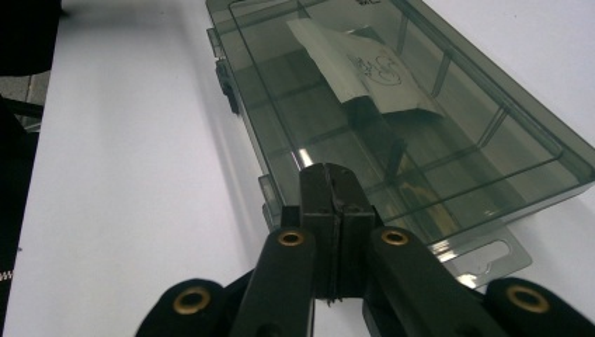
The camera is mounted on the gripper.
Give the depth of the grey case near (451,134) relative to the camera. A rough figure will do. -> 19 cm
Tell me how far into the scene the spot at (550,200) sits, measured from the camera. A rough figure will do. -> 13 cm
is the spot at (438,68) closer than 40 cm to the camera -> yep
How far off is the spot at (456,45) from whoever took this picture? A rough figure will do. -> 18 cm
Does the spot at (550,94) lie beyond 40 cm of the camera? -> nope
